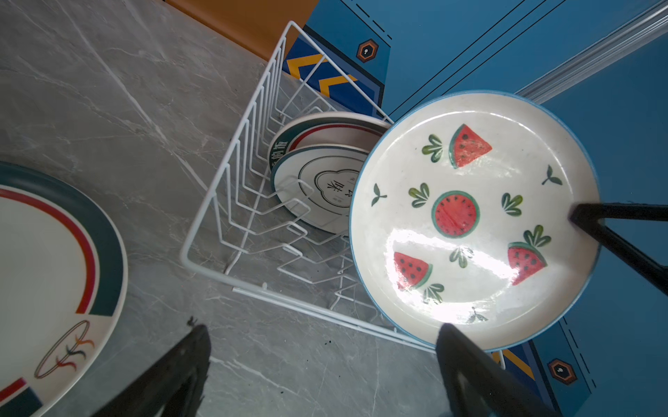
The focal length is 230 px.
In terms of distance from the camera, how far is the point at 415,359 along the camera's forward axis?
1.307 ft

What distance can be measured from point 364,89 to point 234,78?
31.8 centimetres

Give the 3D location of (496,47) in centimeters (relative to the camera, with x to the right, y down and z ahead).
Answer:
(37.9, -32.6, 51.7)

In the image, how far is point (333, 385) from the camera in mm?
291

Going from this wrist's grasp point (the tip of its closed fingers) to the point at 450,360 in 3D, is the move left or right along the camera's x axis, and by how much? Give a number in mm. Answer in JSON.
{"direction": "right", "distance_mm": 48}

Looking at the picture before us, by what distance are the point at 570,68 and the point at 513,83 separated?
113 millimetres

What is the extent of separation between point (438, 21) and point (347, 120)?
0.405 m

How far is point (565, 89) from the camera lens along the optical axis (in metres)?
0.593

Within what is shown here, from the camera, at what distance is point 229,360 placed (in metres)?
0.233

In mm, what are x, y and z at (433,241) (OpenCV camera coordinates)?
(99, 32, 213)

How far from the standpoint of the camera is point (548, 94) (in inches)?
23.82

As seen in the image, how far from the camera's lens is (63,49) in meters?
0.242

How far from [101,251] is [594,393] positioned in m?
0.871

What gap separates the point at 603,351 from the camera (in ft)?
1.606

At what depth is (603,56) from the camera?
1.750 ft

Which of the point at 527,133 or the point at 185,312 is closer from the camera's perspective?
the point at 527,133

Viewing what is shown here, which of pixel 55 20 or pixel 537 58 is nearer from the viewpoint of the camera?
pixel 55 20

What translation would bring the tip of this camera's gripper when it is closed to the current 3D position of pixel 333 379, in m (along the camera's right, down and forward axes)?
(0.011, 0.156, 0.200)

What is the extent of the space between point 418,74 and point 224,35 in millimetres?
426

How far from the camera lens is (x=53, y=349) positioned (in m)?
0.164

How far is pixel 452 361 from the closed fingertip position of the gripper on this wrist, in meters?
0.048

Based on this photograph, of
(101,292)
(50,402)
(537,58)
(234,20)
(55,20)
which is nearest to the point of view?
(50,402)

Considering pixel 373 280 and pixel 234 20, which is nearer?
pixel 373 280

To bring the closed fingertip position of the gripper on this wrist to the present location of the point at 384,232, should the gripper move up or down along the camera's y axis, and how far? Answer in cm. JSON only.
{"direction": "up", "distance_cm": 2.7}

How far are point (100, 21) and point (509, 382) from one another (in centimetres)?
45.6

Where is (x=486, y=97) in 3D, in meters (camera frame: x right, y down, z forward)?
(0.129, -0.080, 0.187)

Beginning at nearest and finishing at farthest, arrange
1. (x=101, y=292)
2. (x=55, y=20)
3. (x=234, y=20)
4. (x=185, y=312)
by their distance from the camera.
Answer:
(x=101, y=292) → (x=185, y=312) → (x=55, y=20) → (x=234, y=20)
